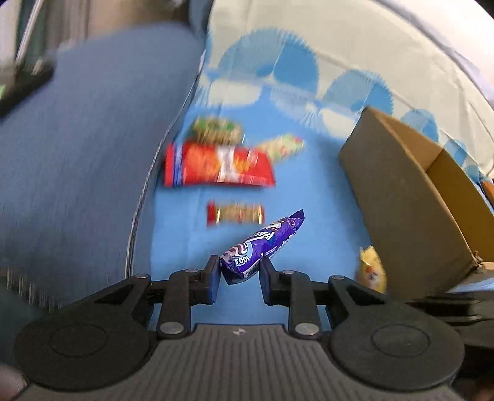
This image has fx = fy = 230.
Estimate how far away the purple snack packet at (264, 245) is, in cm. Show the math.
True size ≈ 2.0 cm
Endpoints: (256, 232), (271, 256)
Size in the image = √((271 - 256)² + (256 - 232)²) = 28 px
Distance from the camera = focal length · true size / size in the image = 230 · 2.0 / 28 = 16.4 cm
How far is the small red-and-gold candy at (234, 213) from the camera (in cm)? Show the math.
True size ≈ 7.0 cm
Endpoints: (206, 213), (264, 213)
Size in the image = 264 - 206 = 58 px
Distance from the camera = focal length · true size / size in the image = 230 · 7.0 / 58 = 27.8 cm
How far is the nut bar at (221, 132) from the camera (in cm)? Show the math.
True size ≈ 8.4 cm
Endpoints: (189, 128), (243, 135)
Size in the image = √((243 - 189)² + (135 - 128)²) = 54 px
Distance from the camera = focal length · true size / size in the image = 230 · 8.4 / 54 = 35.8 cm
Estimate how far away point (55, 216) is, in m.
0.09
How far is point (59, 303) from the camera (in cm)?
7.7
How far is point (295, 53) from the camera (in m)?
0.49
